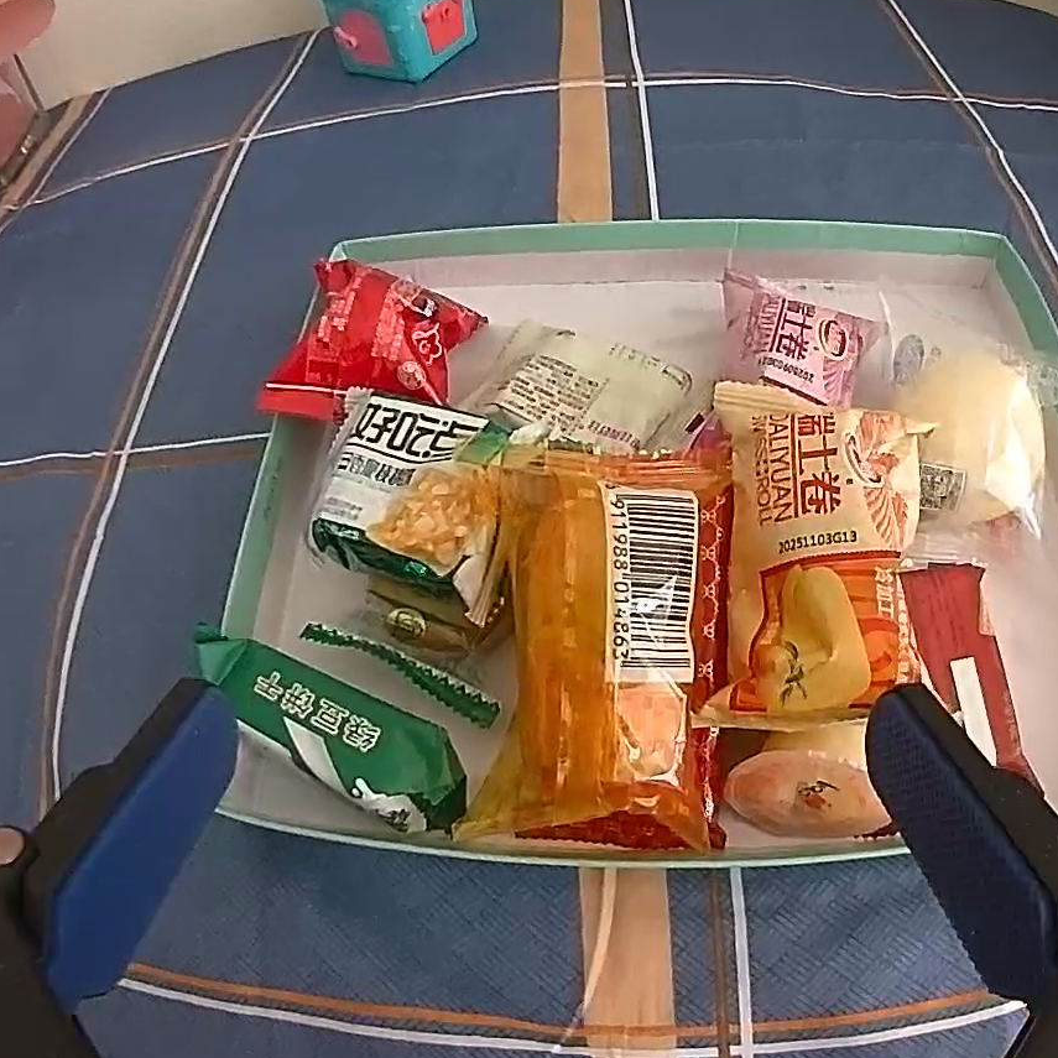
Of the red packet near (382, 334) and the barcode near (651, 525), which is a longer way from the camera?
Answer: The red packet
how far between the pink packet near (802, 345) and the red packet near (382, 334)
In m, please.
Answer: 0.140 meters
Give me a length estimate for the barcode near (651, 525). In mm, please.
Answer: 45 millimeters
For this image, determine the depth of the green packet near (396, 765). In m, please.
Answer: 0.182 meters
